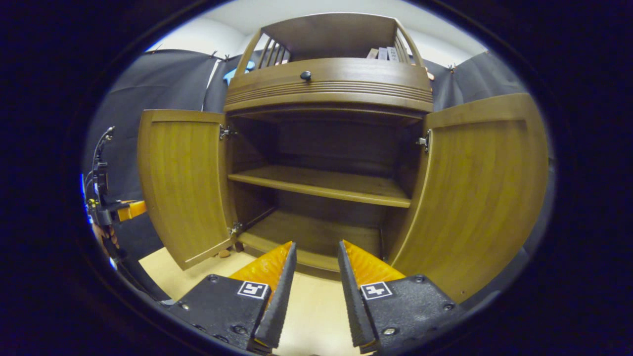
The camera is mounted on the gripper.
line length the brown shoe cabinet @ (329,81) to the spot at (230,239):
64 centimeters
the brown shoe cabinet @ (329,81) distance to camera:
27 centimeters
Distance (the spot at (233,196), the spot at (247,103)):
34 centimeters
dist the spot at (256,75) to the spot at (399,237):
61 centimeters
